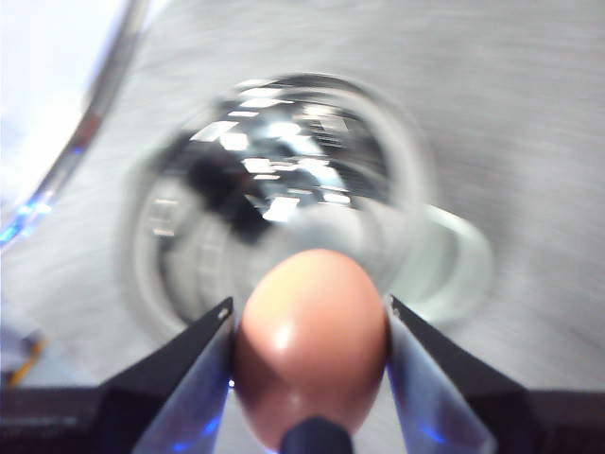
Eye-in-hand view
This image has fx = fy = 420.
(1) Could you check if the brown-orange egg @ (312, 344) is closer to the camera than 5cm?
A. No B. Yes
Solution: A
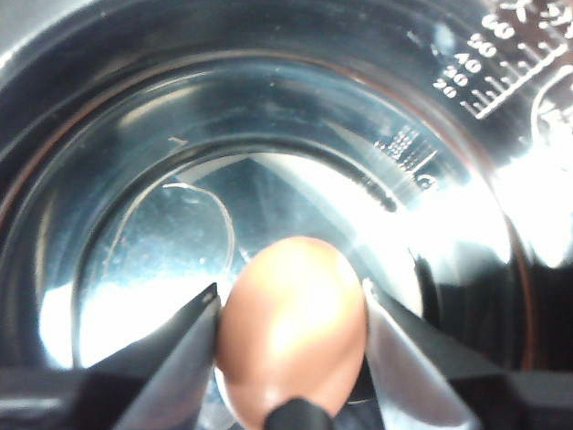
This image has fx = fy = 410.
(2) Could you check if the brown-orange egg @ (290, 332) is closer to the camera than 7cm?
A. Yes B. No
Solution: B
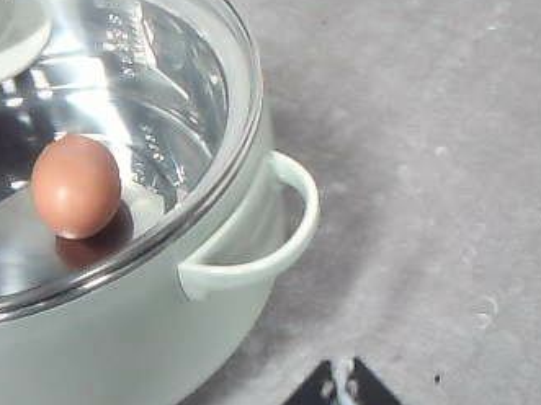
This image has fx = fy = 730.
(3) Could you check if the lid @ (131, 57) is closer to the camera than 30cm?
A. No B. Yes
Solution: A
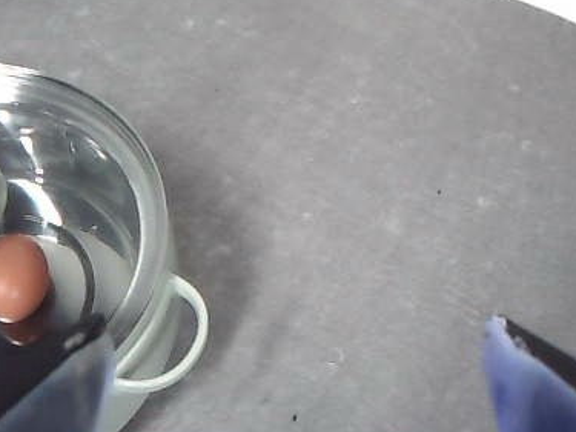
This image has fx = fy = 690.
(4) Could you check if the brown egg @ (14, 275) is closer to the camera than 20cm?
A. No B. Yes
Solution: A
